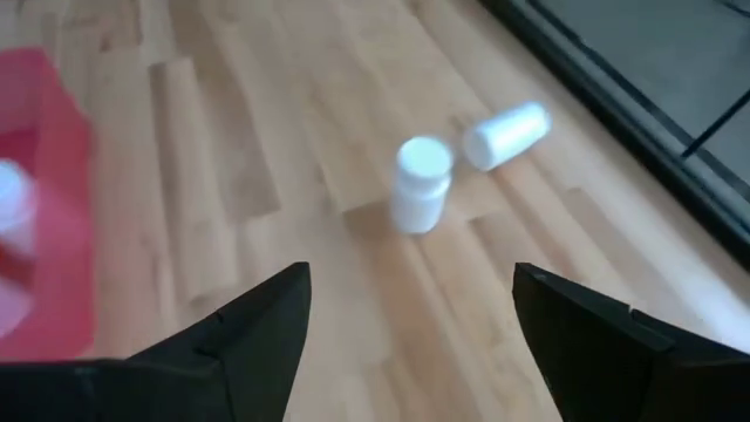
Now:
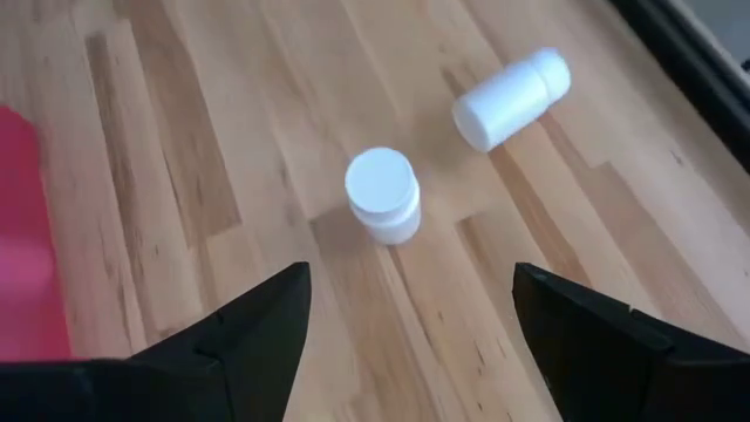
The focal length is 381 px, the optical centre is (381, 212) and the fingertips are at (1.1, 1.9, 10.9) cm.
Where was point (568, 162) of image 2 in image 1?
[550, 184]
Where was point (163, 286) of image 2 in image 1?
[199, 259]
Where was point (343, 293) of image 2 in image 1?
[373, 272]
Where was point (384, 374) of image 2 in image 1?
[412, 340]
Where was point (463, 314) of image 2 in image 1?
[479, 292]
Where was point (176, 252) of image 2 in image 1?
[214, 230]
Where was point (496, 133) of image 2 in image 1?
[497, 155]
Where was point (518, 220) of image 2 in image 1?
[516, 222]
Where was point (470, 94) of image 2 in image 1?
[478, 124]
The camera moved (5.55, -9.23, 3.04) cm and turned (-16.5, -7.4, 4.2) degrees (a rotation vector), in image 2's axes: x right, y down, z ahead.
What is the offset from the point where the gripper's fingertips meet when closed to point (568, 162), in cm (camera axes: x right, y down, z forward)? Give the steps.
In image 1: (550, 184)
Lens distortion: small
Corrected for the turn = (550, 184) rotated by (16.5, 7.4, -4.2) degrees = (621, 45)
Shift in y = 45 - 162 = -117 px
Pixels from centre = 45 - 212 = -167 px
Depth = (focal length · move down - pixels from centre · move ahead) / shift = (381 · (-9.23) - (-167) · 3.04) / (-117) = (-3516.63 - (-507.68)) / (-117) = -3008.95 / (-117) = 25.7 cm
Right of the camera = (x - centre x) · depth / focal length = (568 - 381) · 25.7 / 381 = 12.6 cm
Down from the camera = (y - centre y) · depth / focal length = (162 - 212) · 25.7 / 381 = -3.4 cm
Offset = (right, down, depth) - fingertips = (12.6, -3.4, 25.7) - (1.1, 1.9, 10.9) = (11.5, -5.3, 14.8) cm
Is that point where the fingertips would close? no
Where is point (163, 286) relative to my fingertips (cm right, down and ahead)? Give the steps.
In image 1: (199, 259)
Lens distortion: small
Corrected for the turn = (199, 259) rotated by (16.5, 7.4, -4.2) degrees = (256, 160)
Shift in y = 160 - 286 = -126 px
Pixels from centre = 160 - 212 = -52 px
Depth = (focal length · move down - pixels from centre · move ahead) / shift = (381 · (-9.23) - (-52) · 3.04) / (-126) = (-3516.63 - (-158.08)) / (-126) = -3358.55 / (-126) = 26.7 cm
Right of the camera ≈ -15.5 cm
Down from the camera ≈ 5.3 cm
Offset = (right, down, depth) - fingertips = (-15.5, 5.3, 26.7) - (1.1, 1.9, 10.9) = (-16.6, 3.4, 15.8) cm
Is that point where the fingertips would close? no
